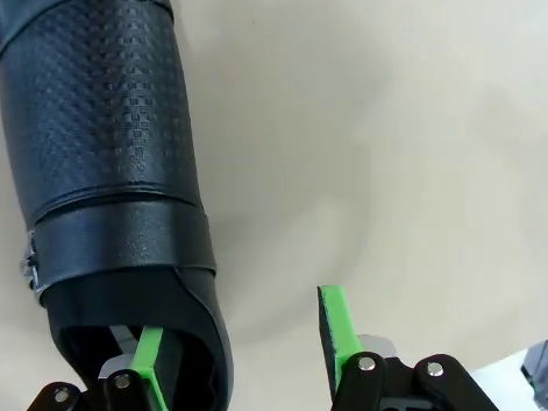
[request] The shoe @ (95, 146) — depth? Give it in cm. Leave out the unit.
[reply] 13.5
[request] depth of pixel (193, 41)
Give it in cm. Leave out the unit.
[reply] 18.9
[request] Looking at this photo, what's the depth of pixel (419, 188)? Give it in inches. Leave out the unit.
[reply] 9.9
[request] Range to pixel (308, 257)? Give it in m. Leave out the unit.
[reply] 0.255
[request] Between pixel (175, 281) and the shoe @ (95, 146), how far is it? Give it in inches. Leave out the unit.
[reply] 2.1
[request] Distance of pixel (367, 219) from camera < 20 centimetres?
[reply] No.
